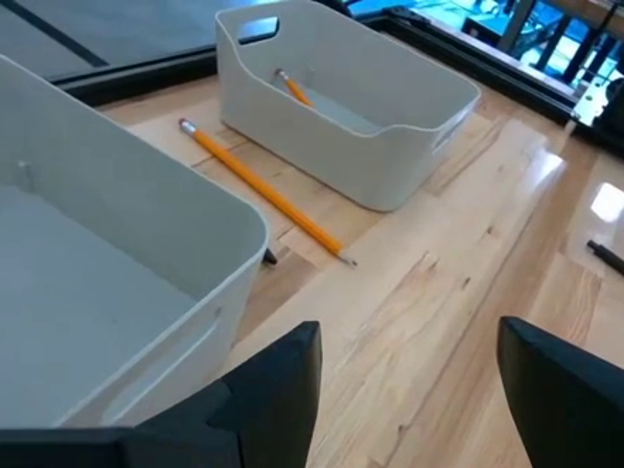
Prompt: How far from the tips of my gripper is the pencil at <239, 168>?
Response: About 27.0 centimetres.

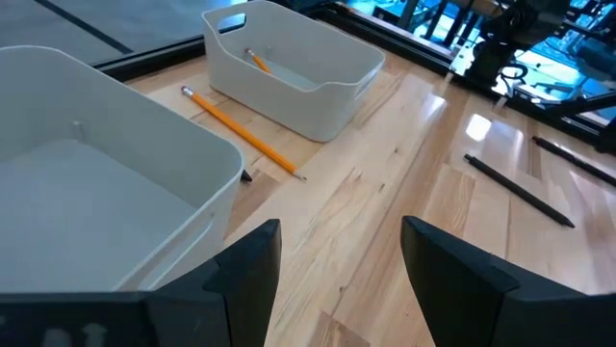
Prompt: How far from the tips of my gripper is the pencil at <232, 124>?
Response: About 26.1 centimetres.

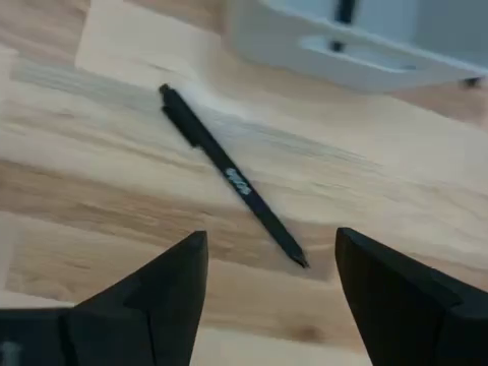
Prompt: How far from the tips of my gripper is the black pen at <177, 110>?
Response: About 11.2 centimetres.

